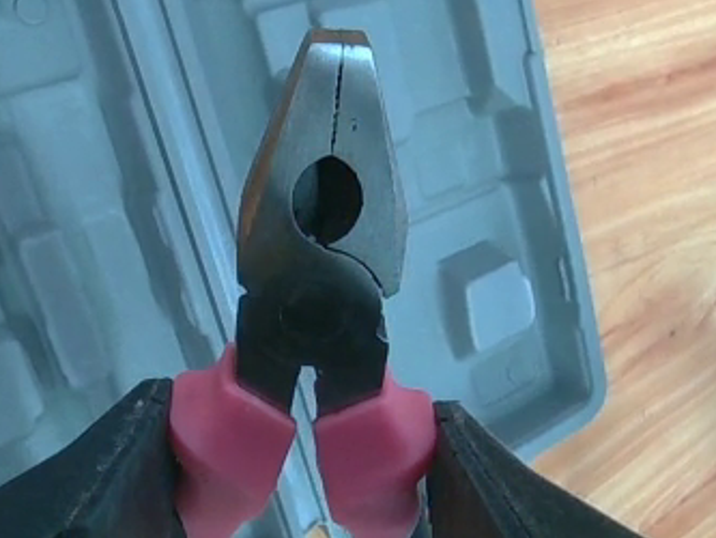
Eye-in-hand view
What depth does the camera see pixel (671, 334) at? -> 36.5cm.
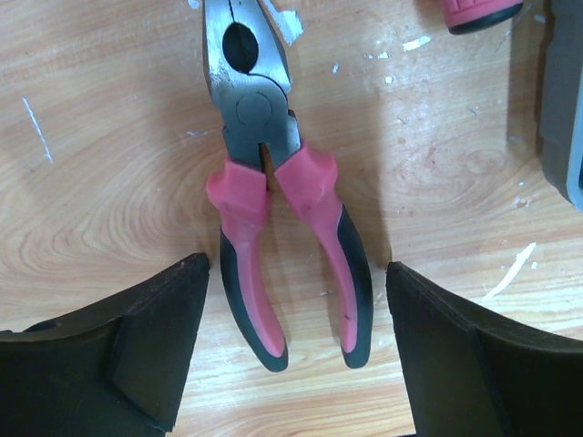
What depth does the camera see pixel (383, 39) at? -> 11.2cm.
